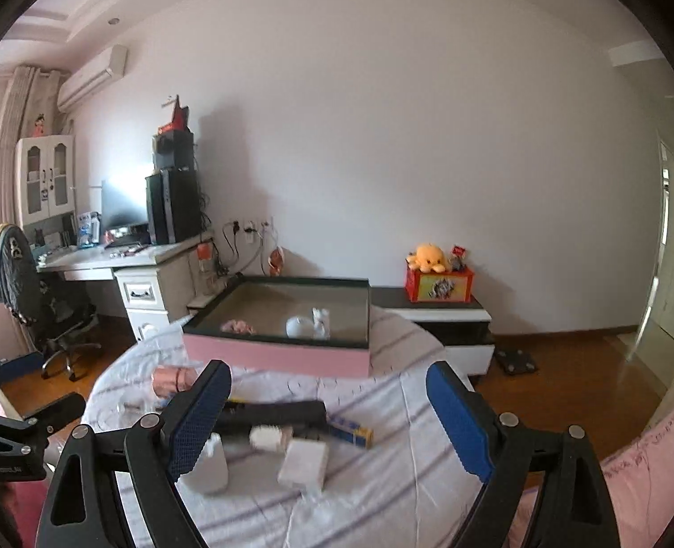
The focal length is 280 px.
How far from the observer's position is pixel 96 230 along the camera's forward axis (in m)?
1.46

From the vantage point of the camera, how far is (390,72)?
1166 mm

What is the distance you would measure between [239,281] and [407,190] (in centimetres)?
107.8

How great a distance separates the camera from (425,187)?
1.34 metres

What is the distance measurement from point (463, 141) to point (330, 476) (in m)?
1.55

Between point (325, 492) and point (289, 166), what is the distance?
1.41 meters

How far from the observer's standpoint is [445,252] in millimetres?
1438

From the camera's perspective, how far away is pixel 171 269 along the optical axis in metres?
1.08

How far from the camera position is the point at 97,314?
1.76 meters

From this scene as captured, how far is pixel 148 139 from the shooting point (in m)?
1.32

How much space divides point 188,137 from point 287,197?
0.66 metres

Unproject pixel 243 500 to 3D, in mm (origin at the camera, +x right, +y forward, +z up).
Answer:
(-81, 172, -199)

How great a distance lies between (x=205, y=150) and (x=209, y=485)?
63.22 inches

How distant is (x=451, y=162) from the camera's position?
129.3 cm

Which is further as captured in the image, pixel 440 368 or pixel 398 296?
pixel 398 296

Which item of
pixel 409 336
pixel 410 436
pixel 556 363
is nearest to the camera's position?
pixel 410 436

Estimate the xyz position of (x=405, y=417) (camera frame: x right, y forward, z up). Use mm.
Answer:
(80, 277, -161)

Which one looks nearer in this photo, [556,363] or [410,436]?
[410,436]

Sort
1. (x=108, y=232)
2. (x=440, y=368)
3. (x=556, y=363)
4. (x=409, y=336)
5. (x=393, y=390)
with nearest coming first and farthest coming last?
(x=440, y=368)
(x=393, y=390)
(x=409, y=336)
(x=556, y=363)
(x=108, y=232)

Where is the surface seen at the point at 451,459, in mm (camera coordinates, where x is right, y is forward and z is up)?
(117, 211, -182)

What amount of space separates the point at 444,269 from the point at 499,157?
75.2 cm

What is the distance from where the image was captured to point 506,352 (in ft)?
4.79

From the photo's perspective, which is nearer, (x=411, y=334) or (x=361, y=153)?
(x=411, y=334)
